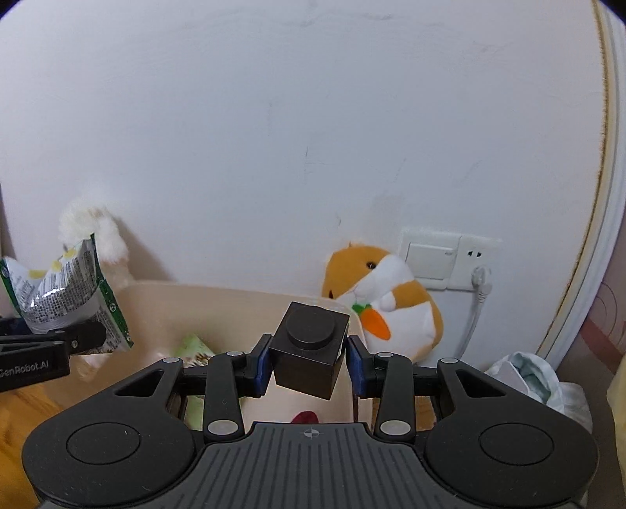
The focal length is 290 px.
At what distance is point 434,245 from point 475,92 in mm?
228

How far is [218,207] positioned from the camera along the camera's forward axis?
1.218 ft

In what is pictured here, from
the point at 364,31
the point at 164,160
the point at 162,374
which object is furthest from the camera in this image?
the point at 164,160

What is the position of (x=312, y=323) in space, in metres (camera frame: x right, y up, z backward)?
(0.001, -0.021, -0.123)

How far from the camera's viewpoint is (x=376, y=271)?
1.103ft

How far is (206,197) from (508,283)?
495 millimetres

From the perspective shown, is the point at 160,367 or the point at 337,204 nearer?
the point at 160,367

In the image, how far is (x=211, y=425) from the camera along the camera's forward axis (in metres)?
0.058

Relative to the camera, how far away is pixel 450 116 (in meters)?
0.305

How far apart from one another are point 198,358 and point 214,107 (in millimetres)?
300

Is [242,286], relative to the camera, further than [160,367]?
Yes

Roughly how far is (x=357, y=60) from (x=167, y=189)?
0.985 ft

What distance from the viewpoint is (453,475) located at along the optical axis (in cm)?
4.0

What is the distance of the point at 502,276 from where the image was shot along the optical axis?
0.412m

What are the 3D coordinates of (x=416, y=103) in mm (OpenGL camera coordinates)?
(133, 214, -301)

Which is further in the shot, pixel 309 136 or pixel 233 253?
pixel 233 253

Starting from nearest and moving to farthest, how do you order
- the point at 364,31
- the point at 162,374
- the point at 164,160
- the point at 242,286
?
the point at 162,374, the point at 364,31, the point at 164,160, the point at 242,286

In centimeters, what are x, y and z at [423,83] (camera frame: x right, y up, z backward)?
(14.3, 23.9, -28.7)

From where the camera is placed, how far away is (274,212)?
0.375 meters

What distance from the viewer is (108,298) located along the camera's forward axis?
0.181 m

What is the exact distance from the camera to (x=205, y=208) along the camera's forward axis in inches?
14.65

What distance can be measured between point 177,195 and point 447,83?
1.280 feet

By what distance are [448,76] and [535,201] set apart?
236mm
